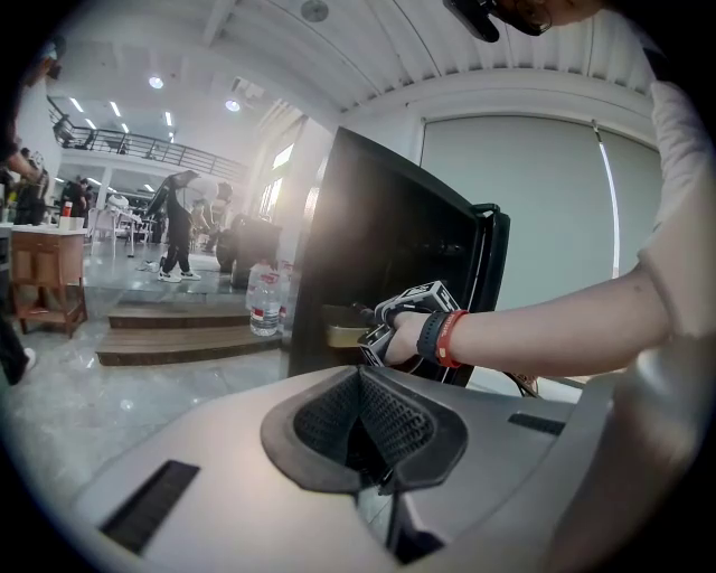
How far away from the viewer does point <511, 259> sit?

Approximately 107.9 cm.

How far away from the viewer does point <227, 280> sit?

Approximately 228.6 cm.

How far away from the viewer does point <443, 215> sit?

Approximately 36.9 cm.

